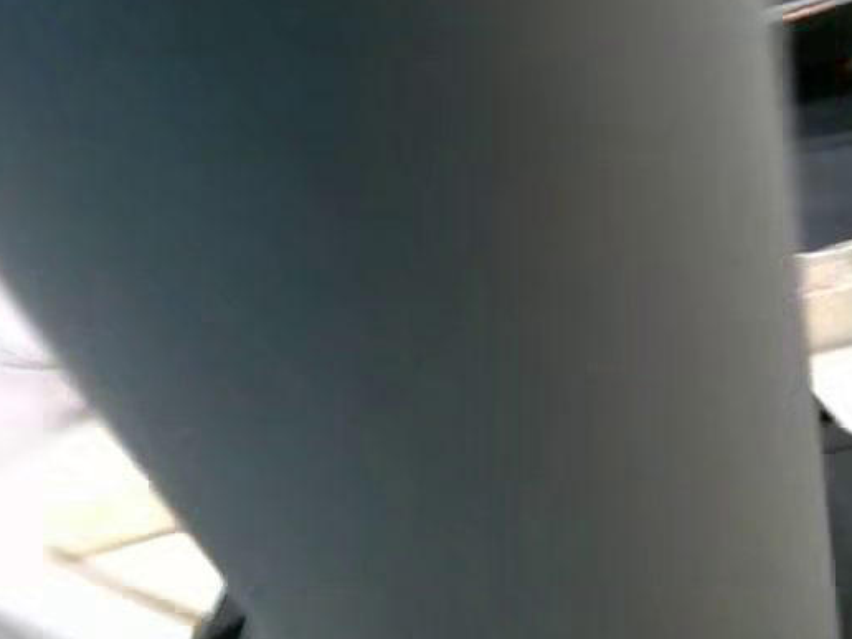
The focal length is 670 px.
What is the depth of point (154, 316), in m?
0.037
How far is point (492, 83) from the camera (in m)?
0.033
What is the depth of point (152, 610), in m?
0.303
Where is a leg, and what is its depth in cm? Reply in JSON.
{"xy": [454, 349], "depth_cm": 3.8}
